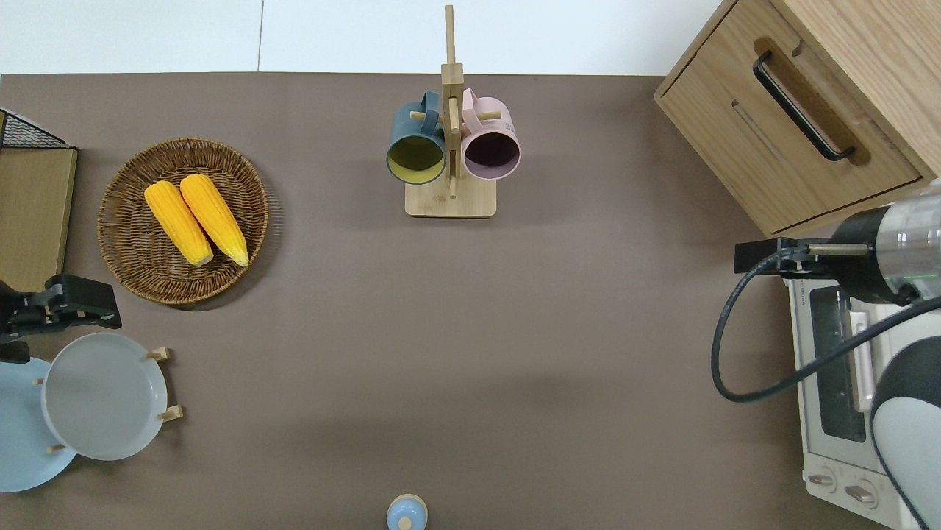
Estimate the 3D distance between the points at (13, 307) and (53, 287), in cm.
2.9
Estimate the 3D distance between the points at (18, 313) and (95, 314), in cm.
6.4
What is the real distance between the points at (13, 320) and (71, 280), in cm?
5.1
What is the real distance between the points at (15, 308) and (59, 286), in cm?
3.2
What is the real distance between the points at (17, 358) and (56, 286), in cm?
13.7
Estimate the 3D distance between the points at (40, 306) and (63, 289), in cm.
2.7
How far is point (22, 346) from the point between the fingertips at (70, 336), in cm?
4.4
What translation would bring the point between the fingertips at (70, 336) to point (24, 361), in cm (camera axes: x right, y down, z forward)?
-3.6, 2.3, -1.3
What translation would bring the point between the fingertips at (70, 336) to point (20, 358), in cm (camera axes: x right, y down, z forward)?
-3.6, 1.9, -1.7
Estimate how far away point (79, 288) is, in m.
0.444
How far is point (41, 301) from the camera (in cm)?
42.6
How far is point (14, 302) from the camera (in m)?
0.411
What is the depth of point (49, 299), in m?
0.428
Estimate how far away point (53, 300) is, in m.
0.432
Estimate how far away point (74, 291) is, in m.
0.438
